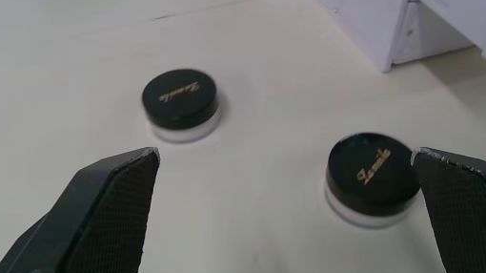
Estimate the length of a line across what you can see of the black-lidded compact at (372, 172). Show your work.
Actual size ~ 5.5 cm
Opposite edges: (372, 133), (372, 227)
Size in the image = 227 - 133 = 94 px
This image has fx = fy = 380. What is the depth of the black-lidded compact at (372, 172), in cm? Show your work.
Depth = focal length * actual size / size in the image = 380 * 5.5 / 94 = 22.2 cm
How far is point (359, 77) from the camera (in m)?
0.301
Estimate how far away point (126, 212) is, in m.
0.077
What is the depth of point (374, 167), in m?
0.208
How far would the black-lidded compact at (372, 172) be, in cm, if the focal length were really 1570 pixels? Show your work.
Depth = focal length * actual size / size in the image = 1570 * 5.5 / 94 = 91.9 cm
